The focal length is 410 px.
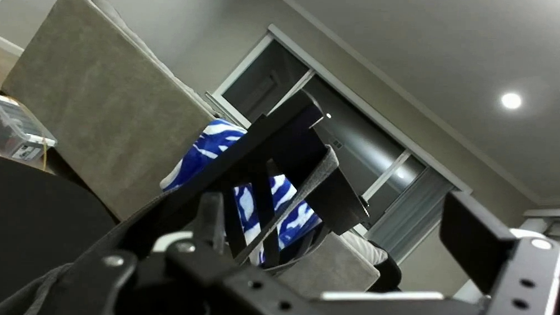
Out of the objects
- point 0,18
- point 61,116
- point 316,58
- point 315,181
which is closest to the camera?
point 315,181

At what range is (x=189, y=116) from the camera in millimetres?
1786

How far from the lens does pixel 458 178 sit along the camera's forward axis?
4659mm

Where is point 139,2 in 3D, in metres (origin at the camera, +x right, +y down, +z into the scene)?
(-1.360, -1.502, 3.928)

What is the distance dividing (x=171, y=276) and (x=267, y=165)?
30.2 cm

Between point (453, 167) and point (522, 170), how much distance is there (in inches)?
25.68

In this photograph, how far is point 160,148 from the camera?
182.9 cm

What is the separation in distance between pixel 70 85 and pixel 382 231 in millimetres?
3669

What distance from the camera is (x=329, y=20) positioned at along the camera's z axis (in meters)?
4.831

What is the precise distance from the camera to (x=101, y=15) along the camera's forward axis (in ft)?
6.201

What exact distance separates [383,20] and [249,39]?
179.1 cm

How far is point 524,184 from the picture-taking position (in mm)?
4534

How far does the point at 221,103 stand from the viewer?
507.0 cm

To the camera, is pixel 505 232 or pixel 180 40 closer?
pixel 505 232

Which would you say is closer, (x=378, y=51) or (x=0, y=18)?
(x=0, y=18)

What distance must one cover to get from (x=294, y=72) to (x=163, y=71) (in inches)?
136.41

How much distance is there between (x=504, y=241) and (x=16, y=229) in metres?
0.714

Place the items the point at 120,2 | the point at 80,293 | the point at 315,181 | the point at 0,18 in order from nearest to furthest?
1. the point at 80,293
2. the point at 315,181
3. the point at 0,18
4. the point at 120,2

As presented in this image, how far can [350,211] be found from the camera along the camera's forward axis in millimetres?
496

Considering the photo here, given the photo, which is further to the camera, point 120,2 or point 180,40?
point 180,40

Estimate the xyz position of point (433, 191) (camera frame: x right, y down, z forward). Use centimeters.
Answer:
(171.2, 38.9, 466.4)

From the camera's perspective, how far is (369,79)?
4.973 m

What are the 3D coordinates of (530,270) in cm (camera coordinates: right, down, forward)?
(6.1, 2.8, 10.2)
